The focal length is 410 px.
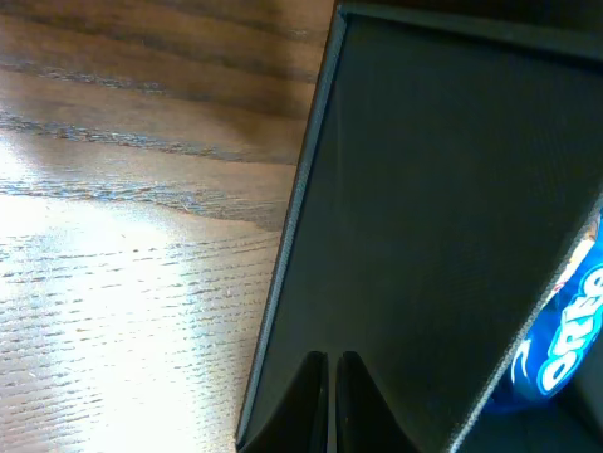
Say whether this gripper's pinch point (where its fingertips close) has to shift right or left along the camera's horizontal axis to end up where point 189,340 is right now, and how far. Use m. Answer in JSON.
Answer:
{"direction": "left", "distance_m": 0.044}

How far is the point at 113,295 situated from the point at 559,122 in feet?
0.39

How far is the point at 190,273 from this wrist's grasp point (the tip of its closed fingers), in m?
0.06

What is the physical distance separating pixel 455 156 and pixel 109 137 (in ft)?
0.26

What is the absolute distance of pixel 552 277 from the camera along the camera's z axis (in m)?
0.06

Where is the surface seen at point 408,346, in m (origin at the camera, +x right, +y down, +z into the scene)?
(0.024, 0.027, 0.089)

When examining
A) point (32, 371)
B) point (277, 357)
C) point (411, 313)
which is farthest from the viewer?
point (277, 357)

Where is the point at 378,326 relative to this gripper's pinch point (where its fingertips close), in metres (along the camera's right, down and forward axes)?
(0.013, -0.009, 0.004)

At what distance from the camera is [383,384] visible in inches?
3.83

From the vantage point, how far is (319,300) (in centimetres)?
12.3

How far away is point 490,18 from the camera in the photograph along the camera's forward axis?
0.07 m

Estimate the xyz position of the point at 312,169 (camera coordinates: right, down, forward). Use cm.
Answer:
(0.4, -1.7, 12.5)

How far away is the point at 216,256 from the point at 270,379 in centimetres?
5.8

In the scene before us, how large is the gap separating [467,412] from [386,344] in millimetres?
25

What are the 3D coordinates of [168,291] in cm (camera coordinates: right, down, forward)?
(-4.1, 2.0, 13.1)

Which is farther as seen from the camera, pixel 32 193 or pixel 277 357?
pixel 277 357

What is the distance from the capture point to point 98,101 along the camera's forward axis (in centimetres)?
9.6

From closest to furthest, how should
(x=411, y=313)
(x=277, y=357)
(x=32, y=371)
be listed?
(x=411, y=313) → (x=32, y=371) → (x=277, y=357)

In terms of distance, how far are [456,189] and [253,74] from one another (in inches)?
2.43

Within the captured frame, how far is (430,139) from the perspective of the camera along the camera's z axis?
0.08 meters

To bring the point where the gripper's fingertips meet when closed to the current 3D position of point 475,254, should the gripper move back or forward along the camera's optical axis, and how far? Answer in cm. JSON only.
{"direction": "back", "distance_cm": 2.3}

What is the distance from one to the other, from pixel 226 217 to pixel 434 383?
0.246ft

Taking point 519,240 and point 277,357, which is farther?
point 277,357

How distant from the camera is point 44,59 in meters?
0.09

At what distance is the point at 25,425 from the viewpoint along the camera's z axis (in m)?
0.13

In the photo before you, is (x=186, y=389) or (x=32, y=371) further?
(x=186, y=389)

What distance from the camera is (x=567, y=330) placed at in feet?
0.65
